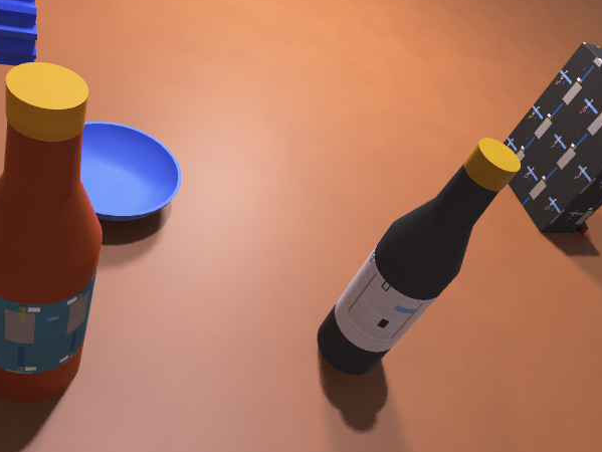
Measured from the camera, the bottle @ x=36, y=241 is 27 cm away.
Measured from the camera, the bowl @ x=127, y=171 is 54 cm away.
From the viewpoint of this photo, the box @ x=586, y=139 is 67 cm away.
